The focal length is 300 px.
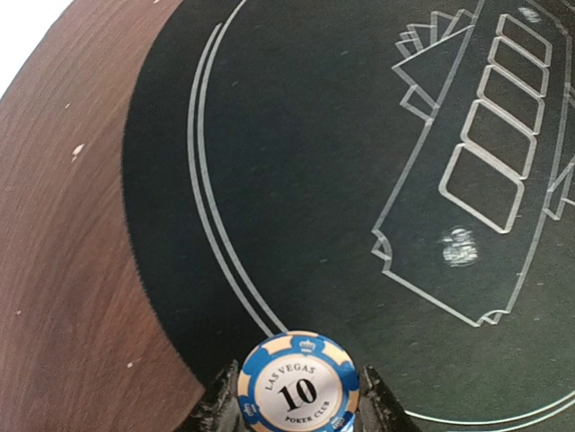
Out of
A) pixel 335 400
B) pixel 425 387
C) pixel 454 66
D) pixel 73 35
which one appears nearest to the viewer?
pixel 335 400

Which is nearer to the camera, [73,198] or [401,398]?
[401,398]

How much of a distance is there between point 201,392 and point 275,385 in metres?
0.08

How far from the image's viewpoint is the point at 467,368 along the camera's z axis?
0.413ft

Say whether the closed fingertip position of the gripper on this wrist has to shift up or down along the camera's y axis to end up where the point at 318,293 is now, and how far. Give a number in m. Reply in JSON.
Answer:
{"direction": "up", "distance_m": 0.021}

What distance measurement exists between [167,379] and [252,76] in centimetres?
17.5

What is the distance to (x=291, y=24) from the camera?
0.17 metres

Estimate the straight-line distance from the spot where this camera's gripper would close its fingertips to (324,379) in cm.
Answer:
1.5

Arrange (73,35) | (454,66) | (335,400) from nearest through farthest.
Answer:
(335,400) → (454,66) → (73,35)

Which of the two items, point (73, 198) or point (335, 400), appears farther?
point (73, 198)

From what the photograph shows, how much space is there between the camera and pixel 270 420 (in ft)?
0.26

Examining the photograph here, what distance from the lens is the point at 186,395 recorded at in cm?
13.6

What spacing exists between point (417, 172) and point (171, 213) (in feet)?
0.42

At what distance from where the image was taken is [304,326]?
13.6 cm

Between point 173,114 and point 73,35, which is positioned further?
point 73,35

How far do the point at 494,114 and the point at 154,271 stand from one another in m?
0.21

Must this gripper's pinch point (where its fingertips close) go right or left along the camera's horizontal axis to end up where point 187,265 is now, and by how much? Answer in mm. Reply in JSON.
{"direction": "left", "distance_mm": 56}

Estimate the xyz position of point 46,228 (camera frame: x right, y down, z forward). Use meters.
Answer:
(-0.169, 0.002, 0.158)

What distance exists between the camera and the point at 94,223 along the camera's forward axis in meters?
0.15

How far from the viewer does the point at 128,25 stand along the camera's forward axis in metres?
0.18

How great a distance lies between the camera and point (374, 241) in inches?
5.51

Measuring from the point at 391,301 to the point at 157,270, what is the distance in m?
0.12

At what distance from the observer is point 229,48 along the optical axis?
0.541ft

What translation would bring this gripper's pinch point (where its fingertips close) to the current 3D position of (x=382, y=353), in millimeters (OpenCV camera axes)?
(40, 8, 38)

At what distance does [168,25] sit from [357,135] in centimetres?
16.0

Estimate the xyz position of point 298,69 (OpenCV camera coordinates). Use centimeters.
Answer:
(0.2, -8.9, 15.8)

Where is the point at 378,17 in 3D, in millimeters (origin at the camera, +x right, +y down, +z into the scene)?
(54, -136, 162)
